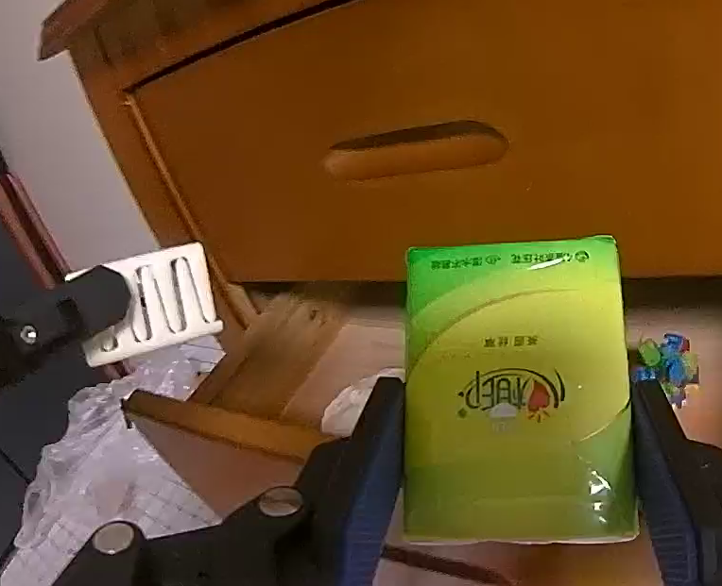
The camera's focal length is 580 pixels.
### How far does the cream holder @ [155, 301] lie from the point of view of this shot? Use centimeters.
about 19.2 centimeters

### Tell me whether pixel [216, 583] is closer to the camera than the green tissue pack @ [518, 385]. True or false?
true

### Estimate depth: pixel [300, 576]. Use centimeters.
about 7.5 centimeters

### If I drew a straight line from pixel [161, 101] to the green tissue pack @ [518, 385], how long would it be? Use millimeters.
about 297 millimeters

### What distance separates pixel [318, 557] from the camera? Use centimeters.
about 7.7 centimeters

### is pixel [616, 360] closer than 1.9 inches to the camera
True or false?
false

